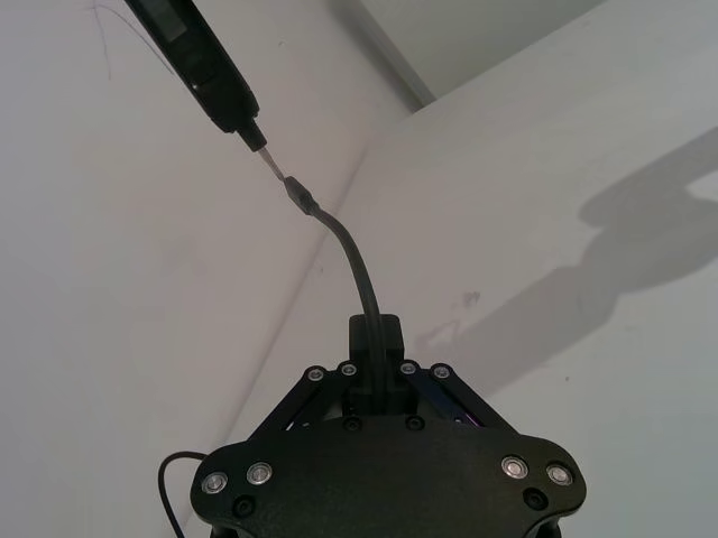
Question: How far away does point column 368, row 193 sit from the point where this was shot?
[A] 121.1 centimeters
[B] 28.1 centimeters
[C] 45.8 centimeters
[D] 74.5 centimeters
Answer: [D] 74.5 centimeters

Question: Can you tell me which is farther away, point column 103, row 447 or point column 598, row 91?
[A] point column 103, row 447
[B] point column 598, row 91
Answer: [B] point column 598, row 91

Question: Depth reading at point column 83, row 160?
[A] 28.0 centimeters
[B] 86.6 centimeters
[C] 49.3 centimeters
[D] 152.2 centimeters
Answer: [C] 49.3 centimeters

